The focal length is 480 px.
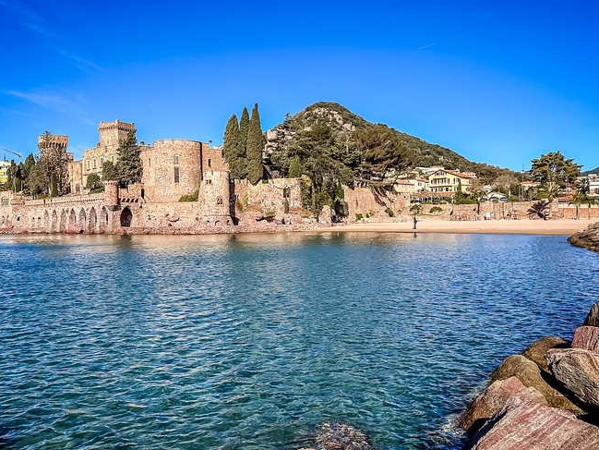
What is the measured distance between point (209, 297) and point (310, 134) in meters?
51.0

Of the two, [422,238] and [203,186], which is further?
[203,186]

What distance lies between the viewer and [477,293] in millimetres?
20033

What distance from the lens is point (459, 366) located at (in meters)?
10.9

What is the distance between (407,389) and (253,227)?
56972mm

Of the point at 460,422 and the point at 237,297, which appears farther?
the point at 237,297

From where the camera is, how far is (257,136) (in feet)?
214

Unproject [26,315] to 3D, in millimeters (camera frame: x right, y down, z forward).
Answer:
(-9893, 3273, 17484)

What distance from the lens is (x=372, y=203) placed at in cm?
7563

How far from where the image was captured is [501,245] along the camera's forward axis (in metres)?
42.6

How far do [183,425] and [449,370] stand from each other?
582cm

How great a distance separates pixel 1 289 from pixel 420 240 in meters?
37.1

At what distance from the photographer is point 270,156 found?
71.9 metres

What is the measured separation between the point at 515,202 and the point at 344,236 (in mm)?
36362

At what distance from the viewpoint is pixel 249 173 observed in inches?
2577

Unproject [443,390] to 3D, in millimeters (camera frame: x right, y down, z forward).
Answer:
(2864, 3286, 9598)

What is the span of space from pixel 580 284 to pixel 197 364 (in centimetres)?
1782

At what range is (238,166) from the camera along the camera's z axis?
6684 cm

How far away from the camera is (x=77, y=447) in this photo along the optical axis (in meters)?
7.58

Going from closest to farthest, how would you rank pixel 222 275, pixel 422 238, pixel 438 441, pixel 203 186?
pixel 438 441
pixel 222 275
pixel 422 238
pixel 203 186

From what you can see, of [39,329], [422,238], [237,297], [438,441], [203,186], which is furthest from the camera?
[203,186]

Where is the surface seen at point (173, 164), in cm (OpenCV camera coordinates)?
(-1775, -862, 6829)

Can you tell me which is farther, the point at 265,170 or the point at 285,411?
the point at 265,170
